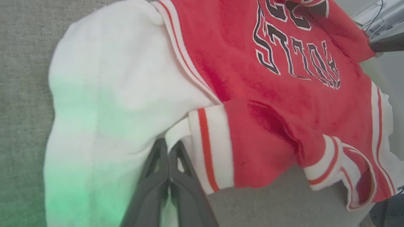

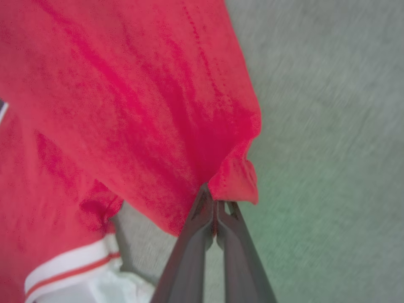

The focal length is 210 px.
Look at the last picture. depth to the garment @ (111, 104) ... 12.9 cm
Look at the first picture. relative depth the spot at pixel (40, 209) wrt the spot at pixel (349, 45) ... -24.4 cm
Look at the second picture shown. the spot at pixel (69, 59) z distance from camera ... 13.1 cm
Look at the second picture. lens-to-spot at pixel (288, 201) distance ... 12.1 cm
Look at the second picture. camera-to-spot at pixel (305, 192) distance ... 11.9 cm
